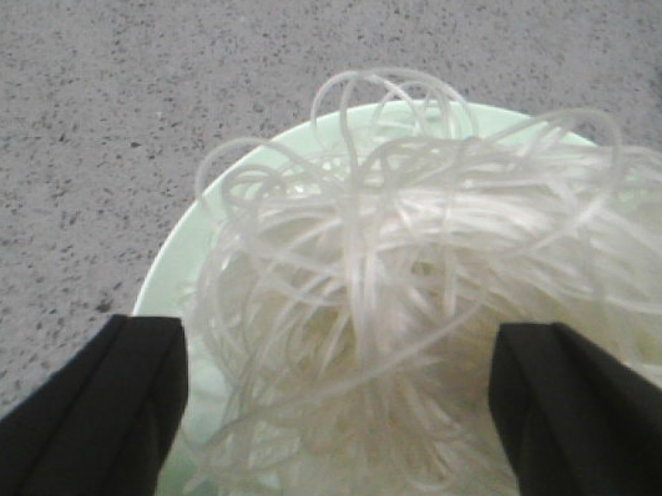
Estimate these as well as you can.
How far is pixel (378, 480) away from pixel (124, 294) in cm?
11.4
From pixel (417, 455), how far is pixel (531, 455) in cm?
4.0
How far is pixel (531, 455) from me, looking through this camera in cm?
8.9
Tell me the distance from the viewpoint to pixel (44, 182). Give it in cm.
22.6
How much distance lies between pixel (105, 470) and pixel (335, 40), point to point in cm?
22.0
